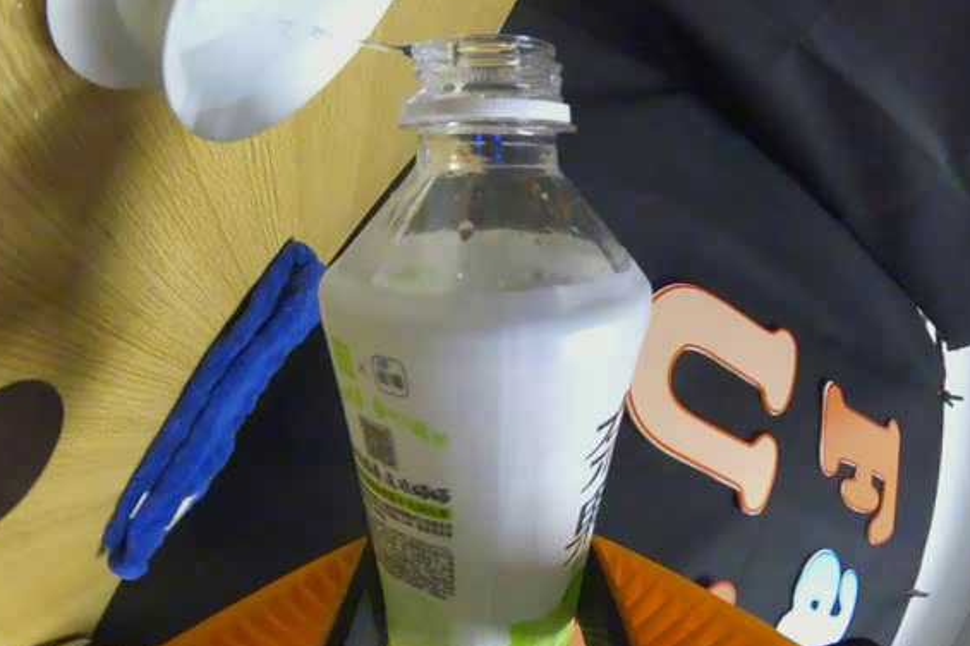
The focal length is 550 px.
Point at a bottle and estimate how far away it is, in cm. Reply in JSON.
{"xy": [481, 292], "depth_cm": 8.0}
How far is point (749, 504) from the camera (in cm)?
63.6
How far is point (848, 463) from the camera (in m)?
0.756
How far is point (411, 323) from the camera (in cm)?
7.9
